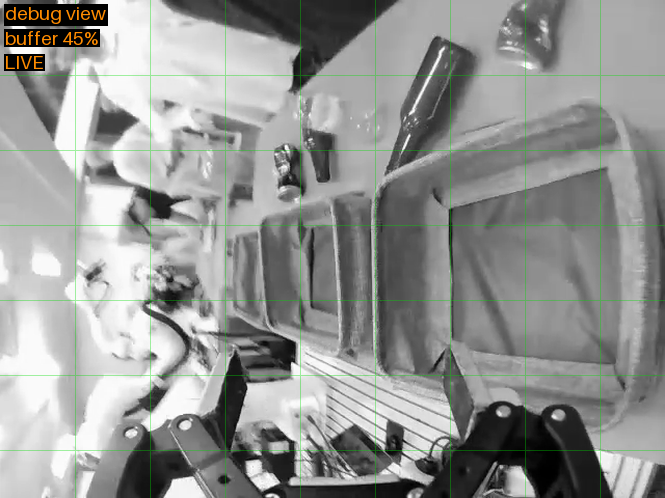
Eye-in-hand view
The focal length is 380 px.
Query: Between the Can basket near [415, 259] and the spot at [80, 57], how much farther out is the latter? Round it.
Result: 49 centimetres
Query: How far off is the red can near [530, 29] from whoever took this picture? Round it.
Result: 28 centimetres
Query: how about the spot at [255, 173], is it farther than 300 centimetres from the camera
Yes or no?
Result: No
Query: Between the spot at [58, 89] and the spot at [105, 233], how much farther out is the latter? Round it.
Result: 142 centimetres
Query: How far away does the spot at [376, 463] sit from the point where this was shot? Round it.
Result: 62 centimetres
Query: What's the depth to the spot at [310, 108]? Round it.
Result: 51 centimetres
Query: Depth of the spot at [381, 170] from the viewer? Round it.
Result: 56 centimetres
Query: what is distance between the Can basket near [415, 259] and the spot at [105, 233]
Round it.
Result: 613 centimetres
